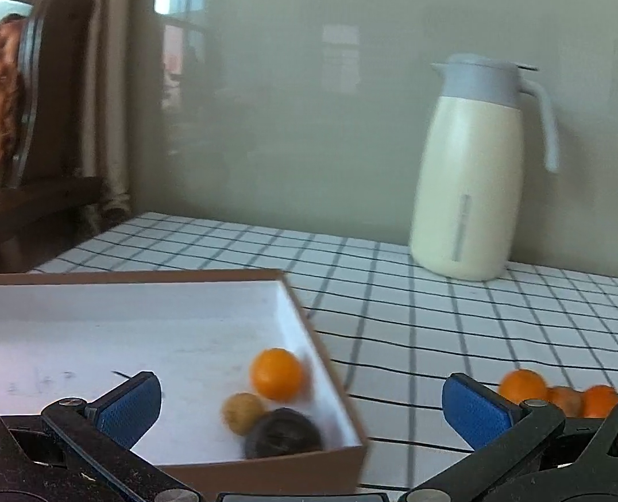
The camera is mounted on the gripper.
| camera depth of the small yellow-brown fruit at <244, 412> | 22.9 cm |
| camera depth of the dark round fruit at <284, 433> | 20.2 cm |
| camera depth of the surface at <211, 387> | 27.8 cm |
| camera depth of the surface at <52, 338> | 30.3 cm |
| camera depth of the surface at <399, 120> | 59.1 cm |
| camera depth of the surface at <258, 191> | 66.6 cm |
